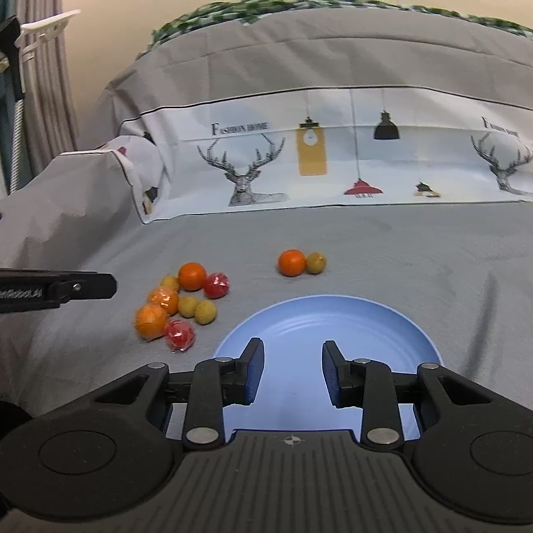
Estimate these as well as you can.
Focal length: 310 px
Measured against the orange at (192, 274), the blue plate at (292, 400) falls to the right in the image.
The blue plate at (292, 400) is the target; the vertical direction the red fruit at (217, 285) needs to travel in the image is down.
versus the red fruit at (217, 285), the blue plate at (292, 400) in camera depth: closer
Pushing the blue plate at (292, 400) to the orange at (192, 274) moves it, in depth from the camera, farther
